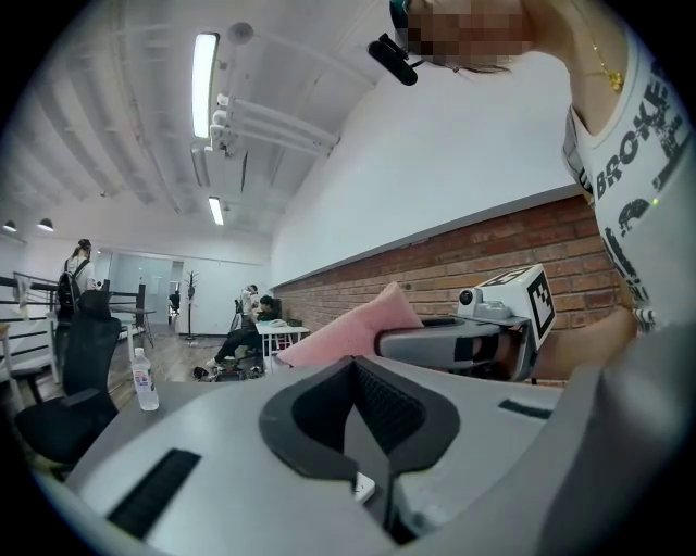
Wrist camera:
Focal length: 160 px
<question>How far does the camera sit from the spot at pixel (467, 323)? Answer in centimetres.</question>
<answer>14.3 cm</answer>
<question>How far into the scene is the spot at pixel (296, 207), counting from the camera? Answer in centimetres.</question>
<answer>274.2 cm</answer>
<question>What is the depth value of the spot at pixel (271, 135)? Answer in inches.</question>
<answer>54.5 in</answer>
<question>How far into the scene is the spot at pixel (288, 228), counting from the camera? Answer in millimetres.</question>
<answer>3012 mm</answer>
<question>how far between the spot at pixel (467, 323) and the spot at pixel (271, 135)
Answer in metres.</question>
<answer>2.253 m</answer>
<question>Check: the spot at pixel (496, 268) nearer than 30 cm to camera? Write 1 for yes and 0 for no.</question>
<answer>0</answer>
